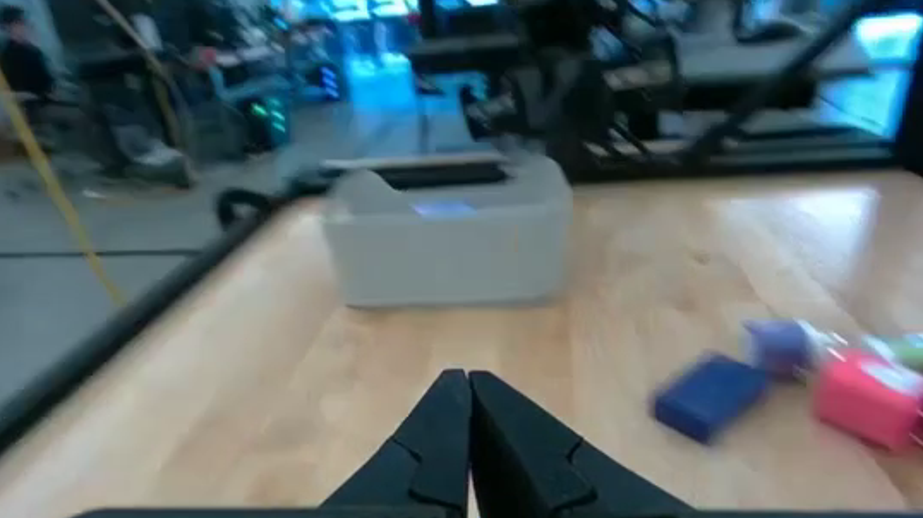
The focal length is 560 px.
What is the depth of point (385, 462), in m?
0.07
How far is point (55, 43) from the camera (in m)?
3.66
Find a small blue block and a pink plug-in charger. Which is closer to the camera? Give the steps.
Small blue block: pixel (719, 388), depth ≈ 30.9 cm
Pink plug-in charger: pixel (872, 395), depth ≈ 27.1 cm
Comparison: 27.1 < 30.9
Closer: pink plug-in charger
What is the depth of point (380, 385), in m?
0.37
